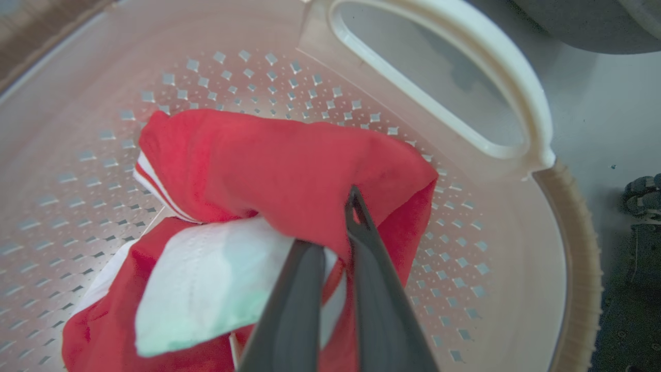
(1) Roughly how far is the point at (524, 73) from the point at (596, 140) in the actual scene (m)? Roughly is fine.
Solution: ~0.33m
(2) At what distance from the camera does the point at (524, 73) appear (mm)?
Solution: ~75mm
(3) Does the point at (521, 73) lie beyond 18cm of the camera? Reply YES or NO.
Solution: NO
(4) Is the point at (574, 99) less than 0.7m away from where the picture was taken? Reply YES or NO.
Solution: YES
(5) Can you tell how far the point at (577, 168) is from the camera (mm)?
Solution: ~270mm
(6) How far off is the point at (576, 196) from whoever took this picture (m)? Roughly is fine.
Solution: ~0.09m
